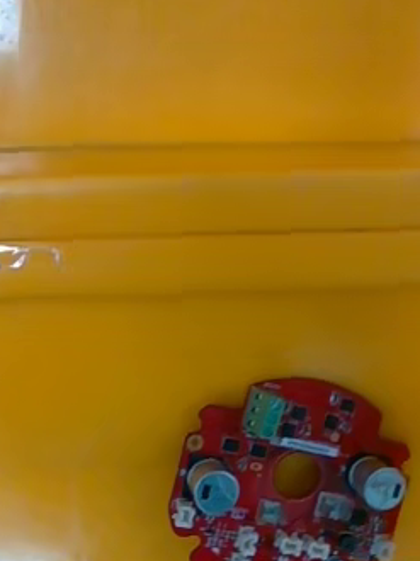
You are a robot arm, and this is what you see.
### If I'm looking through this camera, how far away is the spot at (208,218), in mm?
168

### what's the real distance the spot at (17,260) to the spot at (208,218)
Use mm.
48

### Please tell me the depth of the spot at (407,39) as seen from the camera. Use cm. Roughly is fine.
23

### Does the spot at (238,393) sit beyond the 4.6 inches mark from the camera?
Yes

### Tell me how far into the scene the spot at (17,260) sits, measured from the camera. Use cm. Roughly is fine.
16

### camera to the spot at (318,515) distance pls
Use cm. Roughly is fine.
25

